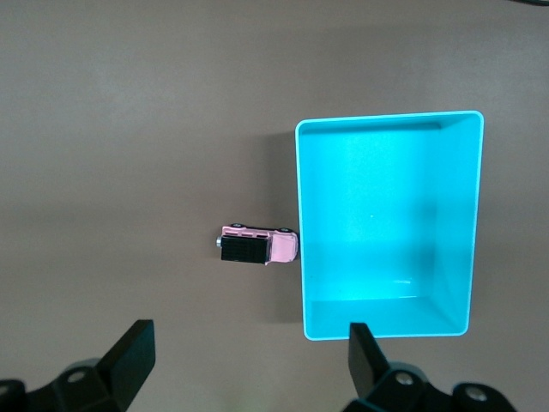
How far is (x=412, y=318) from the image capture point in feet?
1.631

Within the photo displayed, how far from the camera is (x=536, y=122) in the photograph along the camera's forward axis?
47.9 cm

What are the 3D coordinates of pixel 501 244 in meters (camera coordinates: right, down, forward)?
(0.355, 0.058, 0.519)

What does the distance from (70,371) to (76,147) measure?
1.618ft

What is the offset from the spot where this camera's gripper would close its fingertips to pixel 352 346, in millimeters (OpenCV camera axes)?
(43, -1, -24)

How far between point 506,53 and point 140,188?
57.3 cm

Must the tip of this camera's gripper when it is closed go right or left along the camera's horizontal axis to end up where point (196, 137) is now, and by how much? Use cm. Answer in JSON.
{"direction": "left", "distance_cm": 11.1}

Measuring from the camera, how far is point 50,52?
484 mm

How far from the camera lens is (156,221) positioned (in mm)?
529

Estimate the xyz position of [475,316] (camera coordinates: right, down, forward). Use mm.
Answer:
(330, 180, 545)

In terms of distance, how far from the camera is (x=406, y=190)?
508mm

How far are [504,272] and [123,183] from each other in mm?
622

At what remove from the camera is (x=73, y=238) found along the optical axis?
1.773 ft

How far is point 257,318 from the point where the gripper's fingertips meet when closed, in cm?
41.4

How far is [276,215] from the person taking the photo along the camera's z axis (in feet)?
1.711

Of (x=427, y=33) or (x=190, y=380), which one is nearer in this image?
(x=427, y=33)

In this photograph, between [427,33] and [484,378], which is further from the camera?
[484,378]

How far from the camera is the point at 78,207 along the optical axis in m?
0.529

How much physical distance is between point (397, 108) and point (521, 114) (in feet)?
0.586

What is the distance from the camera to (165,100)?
49.2 cm

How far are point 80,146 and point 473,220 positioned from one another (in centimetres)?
57.3

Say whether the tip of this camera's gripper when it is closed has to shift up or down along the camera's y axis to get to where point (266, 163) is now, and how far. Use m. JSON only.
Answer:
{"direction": "up", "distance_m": 0.127}

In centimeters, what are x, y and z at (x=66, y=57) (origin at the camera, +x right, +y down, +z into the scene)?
(-31.0, -22.1, 48.5)

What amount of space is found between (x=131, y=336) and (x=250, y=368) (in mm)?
501
